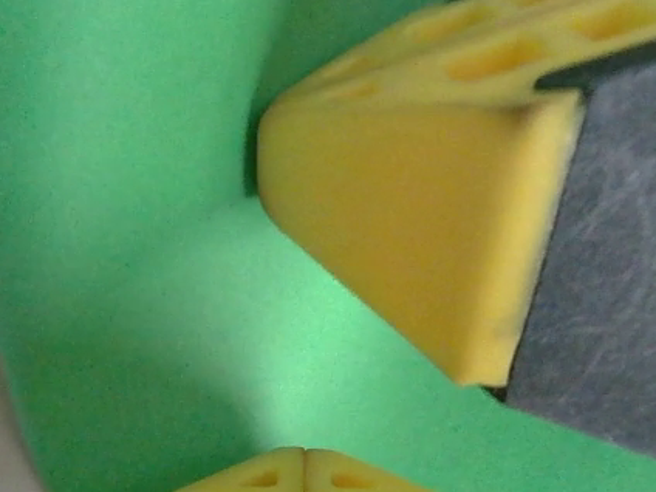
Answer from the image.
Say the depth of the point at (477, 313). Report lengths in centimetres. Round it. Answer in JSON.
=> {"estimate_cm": 6}
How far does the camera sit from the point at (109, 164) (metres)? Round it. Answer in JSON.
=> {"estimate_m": 0.07}
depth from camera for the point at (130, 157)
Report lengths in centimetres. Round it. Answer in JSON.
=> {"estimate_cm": 7}
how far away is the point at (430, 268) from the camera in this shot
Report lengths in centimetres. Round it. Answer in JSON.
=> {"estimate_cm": 6}
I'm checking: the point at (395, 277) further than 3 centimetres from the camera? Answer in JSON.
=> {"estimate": true}
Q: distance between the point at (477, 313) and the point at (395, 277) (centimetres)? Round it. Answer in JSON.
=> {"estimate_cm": 1}
